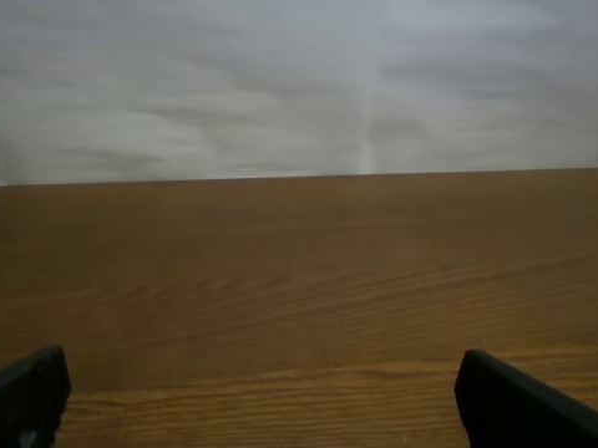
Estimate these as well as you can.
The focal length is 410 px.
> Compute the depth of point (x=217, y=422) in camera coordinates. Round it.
27 cm
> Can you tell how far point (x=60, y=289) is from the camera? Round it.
37 cm
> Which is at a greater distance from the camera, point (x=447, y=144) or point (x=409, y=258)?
point (x=447, y=144)
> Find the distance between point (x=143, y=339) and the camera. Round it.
33 cm
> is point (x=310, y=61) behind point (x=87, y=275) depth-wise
yes
